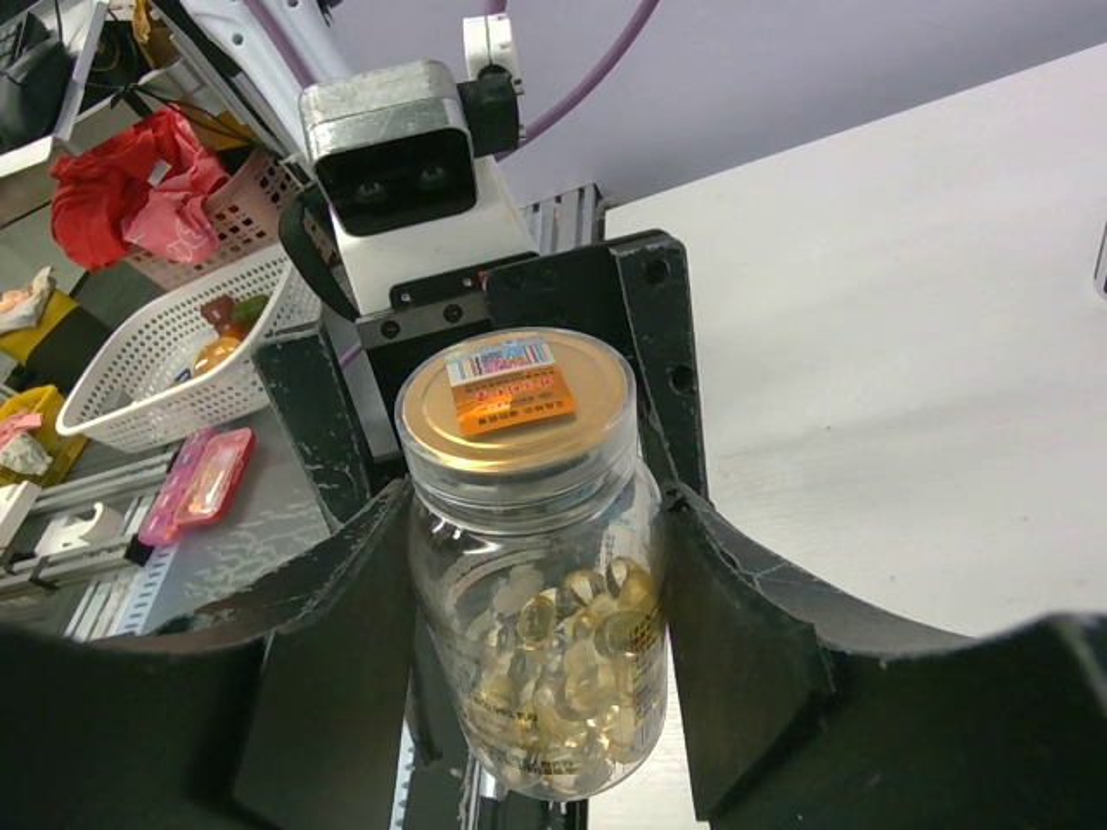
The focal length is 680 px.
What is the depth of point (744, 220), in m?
0.64
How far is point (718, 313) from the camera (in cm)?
58.4
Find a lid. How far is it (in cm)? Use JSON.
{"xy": [550, 448], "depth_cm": 10.6}
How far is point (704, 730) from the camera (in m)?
0.10
